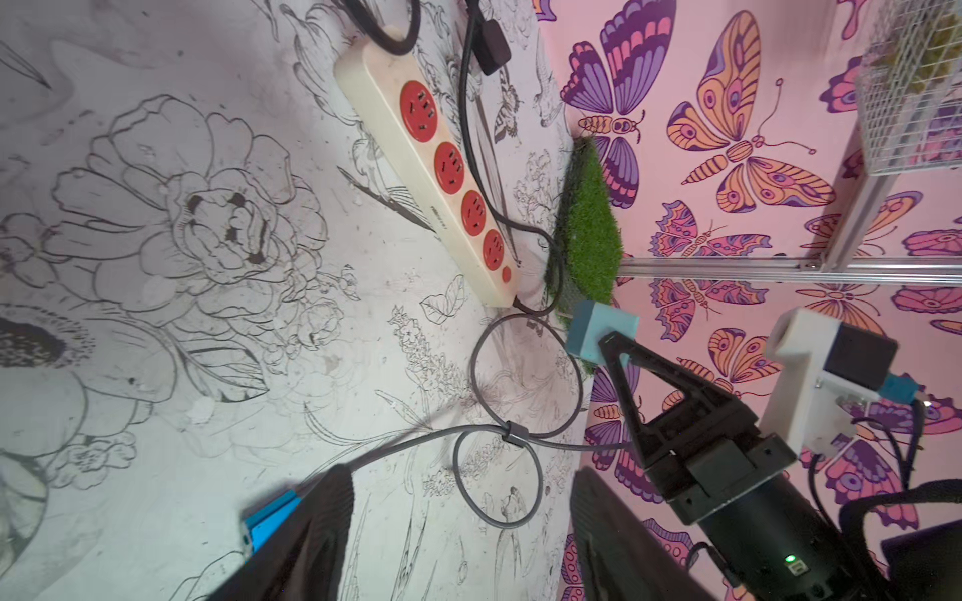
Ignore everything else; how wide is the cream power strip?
0.049 meters
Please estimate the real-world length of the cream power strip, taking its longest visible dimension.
0.240 meters
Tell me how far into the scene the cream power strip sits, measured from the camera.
0.210 meters
